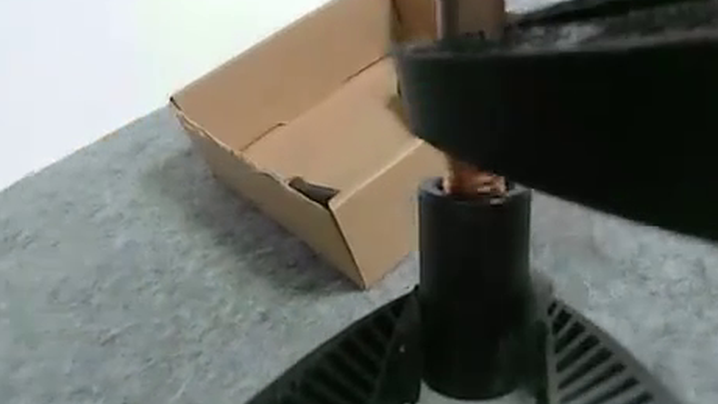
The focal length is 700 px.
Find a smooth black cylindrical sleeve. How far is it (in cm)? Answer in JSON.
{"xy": [473, 272], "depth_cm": 11.1}
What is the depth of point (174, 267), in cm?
34.6
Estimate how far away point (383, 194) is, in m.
0.290
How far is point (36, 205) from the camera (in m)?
0.413
